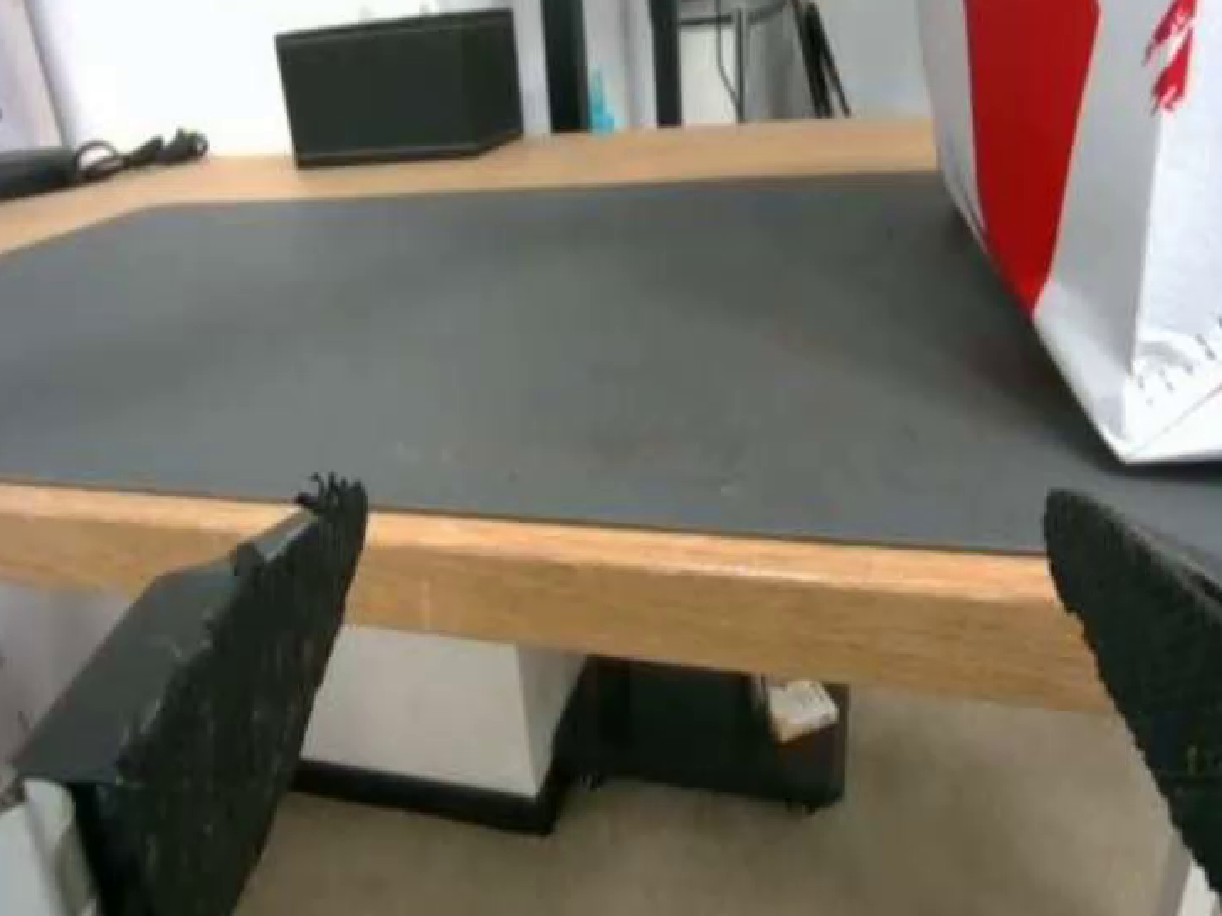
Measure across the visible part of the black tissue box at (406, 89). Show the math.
True size ≈ 22.8 cm
Edges: (286, 103), (516, 77)
Size in pixels = √((516 - 286)² + (103 - 77)²) = 231 px
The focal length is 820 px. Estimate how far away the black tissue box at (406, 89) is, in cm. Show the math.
Distance from the camera = focal length × true size / size in pixels = 820 × 22.8 / 231 = 80.9 cm
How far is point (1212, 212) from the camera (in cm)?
20.7
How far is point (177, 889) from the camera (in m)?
0.08
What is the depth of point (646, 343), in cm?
35.5
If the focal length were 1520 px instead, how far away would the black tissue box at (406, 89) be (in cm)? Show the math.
Distance from the camera = focal length × true size / size in pixels = 1520 × 22.8 / 231 = 150.0 cm
